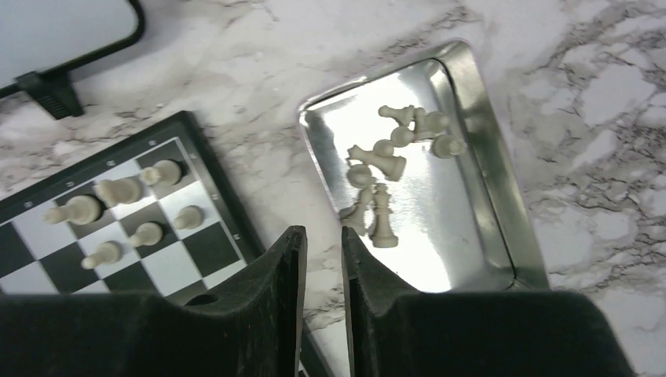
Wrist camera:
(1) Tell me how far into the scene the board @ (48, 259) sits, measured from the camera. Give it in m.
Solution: 0.236 m.
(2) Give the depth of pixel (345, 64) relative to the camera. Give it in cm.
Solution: 24.6 cm.
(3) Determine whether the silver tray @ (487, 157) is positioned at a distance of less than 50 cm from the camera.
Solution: Yes.
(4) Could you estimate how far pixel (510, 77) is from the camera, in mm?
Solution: 253 mm.
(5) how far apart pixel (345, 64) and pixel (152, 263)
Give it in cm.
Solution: 19.8 cm.
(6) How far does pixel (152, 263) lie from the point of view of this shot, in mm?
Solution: 240 mm.
